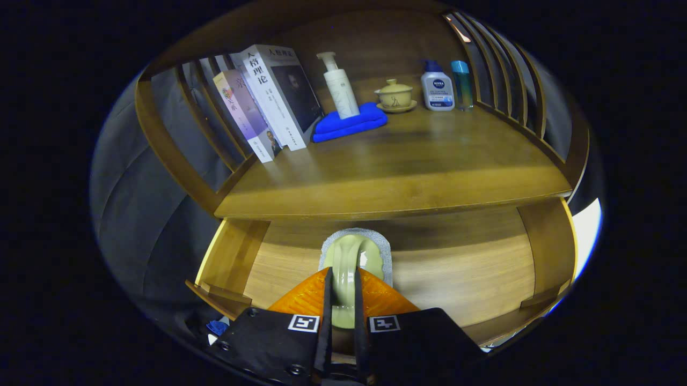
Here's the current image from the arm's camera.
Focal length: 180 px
### From the camera, how far is the tall white pump bottle at 339,86, in cm?
25.6

### Distance between the tall white pump bottle at 339,86 and the squat white bottle at 437,87 please
Answer in cm.
18.6

### What is the distance between the camera and the open wooden drawer at 472,268, in cm?
17.5

### Say the depth of the small lidded yellowish cup at 395,95. Answer in cm.
26.4

### The countertop at 397,171 is how far from the camera, in cm?
18.0

